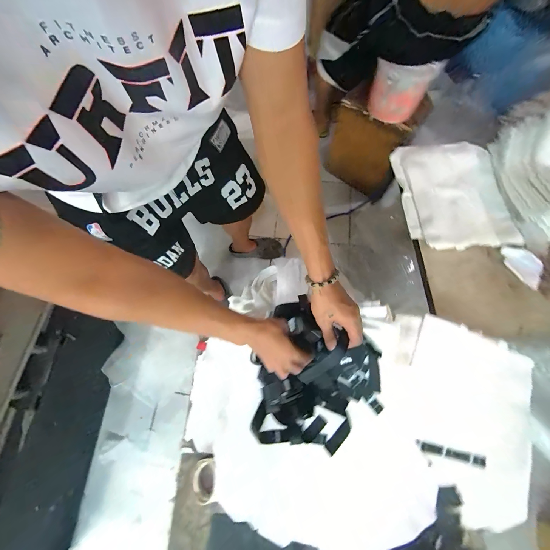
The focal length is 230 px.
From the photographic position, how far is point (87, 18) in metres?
0.155

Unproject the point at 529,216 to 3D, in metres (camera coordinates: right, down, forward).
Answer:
(0.844, -0.195, 0.780)

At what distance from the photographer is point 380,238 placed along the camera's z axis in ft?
3.648

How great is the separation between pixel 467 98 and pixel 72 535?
8.744ft

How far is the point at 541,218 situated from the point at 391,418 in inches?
31.29

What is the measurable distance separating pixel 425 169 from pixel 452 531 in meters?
1.076

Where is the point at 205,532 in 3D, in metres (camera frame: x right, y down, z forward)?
(-0.174, 0.645, 0.588)

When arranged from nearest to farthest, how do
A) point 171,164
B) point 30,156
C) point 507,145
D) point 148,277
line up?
1. point 30,156
2. point 148,277
3. point 171,164
4. point 507,145

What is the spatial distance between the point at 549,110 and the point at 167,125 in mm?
1120

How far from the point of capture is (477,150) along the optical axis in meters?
0.883

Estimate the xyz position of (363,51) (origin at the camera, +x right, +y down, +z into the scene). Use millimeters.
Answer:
(350, -881, 924)

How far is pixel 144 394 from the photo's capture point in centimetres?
100.2

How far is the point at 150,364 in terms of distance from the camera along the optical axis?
3.417 ft

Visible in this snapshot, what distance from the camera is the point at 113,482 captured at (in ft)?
2.980

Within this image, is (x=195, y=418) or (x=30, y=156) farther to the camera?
(x=195, y=418)

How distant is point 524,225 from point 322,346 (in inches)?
34.53

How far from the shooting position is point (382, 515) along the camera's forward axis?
550 mm

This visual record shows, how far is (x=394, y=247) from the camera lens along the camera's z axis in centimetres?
105.9

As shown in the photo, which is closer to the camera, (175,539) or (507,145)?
(175,539)

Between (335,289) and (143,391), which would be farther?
(143,391)

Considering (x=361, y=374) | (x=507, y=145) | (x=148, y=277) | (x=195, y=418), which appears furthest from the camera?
(x=507, y=145)

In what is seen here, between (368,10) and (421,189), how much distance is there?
57.6 cm

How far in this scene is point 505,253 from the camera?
2.630 ft
